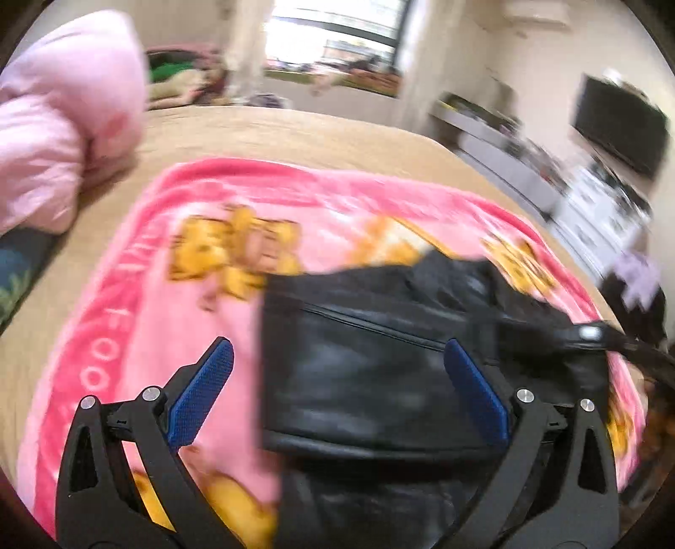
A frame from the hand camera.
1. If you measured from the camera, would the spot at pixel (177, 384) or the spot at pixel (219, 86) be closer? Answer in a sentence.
Pretty sure it's the spot at pixel (177, 384).
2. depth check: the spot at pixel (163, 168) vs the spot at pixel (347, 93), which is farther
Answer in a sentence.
The spot at pixel (347, 93) is further away.
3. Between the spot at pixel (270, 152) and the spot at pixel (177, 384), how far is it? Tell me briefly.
approx 73.6 centimetres
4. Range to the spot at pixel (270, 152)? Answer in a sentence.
It's 68.5 centimetres away.
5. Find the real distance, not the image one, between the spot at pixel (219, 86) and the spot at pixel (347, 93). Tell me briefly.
Around 127.3 centimetres, point to point.
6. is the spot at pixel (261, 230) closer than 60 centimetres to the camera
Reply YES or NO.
YES.
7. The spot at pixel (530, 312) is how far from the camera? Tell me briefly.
Looks like 33.5 centimetres.
